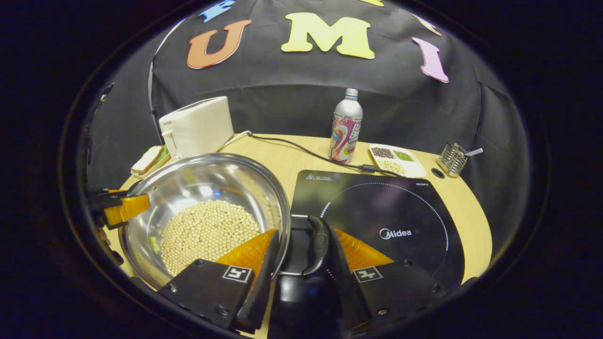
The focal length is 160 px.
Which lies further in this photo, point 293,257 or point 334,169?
point 334,169

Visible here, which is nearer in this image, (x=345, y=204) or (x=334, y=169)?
(x=345, y=204)

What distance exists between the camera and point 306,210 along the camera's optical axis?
0.635ft

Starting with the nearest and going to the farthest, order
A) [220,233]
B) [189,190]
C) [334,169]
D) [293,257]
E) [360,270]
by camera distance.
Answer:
1. [360,270]
2. [293,257]
3. [220,233]
4. [189,190]
5. [334,169]

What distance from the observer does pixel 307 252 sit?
0.474 feet

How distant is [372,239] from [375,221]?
0.03 m

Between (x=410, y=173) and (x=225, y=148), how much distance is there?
1.724ft

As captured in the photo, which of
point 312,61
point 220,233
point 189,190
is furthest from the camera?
point 312,61

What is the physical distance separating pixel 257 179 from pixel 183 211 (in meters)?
0.16

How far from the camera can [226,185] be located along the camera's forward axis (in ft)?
0.75

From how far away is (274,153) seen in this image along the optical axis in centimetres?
39.1

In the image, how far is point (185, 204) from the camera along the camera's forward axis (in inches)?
8.10

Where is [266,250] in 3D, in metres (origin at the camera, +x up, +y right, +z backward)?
(-0.068, -0.028, -0.101)

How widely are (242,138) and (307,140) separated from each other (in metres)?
0.22

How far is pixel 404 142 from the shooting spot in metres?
0.56

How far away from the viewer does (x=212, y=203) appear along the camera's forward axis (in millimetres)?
224

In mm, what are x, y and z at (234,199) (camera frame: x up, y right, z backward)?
(-49, -112, -229)

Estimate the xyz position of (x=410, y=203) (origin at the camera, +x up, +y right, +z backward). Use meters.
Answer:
(-0.056, 0.176, -0.195)

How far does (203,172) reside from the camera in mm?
224

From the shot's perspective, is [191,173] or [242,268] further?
[191,173]

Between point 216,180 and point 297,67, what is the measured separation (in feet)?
1.67

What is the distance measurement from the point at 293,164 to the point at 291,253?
9.57 inches

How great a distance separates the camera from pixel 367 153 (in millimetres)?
408
